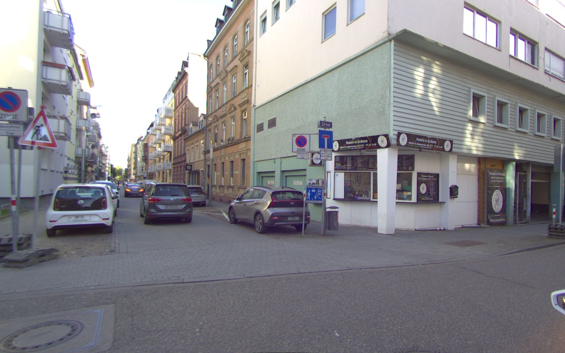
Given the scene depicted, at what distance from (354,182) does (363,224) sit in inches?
70.7

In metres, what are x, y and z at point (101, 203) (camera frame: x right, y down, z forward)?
(-5.46, 0.72, 8.62)

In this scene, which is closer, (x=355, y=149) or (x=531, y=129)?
(x=355, y=149)

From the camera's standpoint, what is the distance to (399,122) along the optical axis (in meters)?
9.67

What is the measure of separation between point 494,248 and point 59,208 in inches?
465

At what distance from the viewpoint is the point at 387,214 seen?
9.77 m

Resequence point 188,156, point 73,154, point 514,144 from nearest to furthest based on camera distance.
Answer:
point 514,144 < point 73,154 < point 188,156

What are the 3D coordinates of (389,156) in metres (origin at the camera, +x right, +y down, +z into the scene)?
(3.55, -0.71, 9.79)

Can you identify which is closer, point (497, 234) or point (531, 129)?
point (497, 234)

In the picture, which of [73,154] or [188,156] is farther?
[188,156]

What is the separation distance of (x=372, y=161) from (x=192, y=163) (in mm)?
26819

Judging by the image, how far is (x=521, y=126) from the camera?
14.1 m

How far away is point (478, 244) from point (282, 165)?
9601 mm

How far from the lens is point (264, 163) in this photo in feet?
57.6

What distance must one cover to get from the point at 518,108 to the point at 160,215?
17.0m

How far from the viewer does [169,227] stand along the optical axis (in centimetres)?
1018

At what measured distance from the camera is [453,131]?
11230 mm

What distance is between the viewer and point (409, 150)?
1099cm

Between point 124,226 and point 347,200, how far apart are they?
8377 mm

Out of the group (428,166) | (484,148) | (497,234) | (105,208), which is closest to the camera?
(105,208)

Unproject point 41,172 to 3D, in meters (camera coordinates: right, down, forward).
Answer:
(-13.87, -0.32, 16.52)

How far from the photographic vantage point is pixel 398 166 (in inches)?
438

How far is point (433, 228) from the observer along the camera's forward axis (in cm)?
1114
